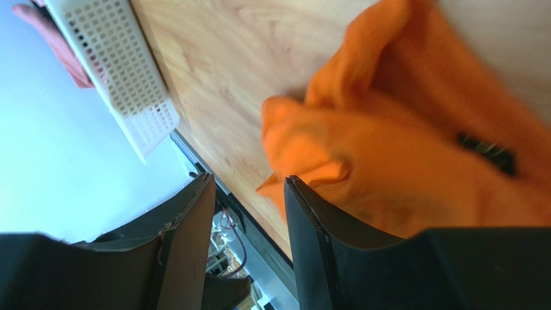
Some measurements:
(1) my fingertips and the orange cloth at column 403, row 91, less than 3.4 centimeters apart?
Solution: no
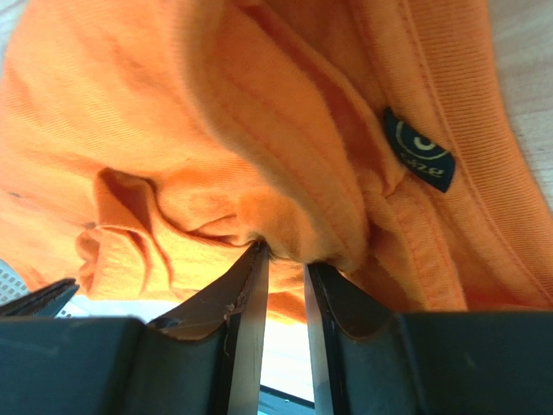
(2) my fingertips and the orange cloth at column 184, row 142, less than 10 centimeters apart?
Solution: yes
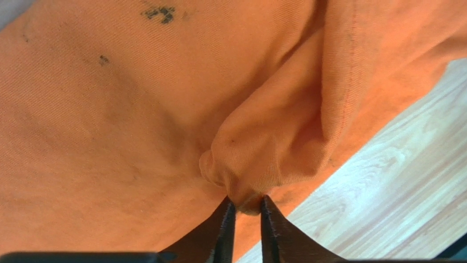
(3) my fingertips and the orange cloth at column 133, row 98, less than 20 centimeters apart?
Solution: yes
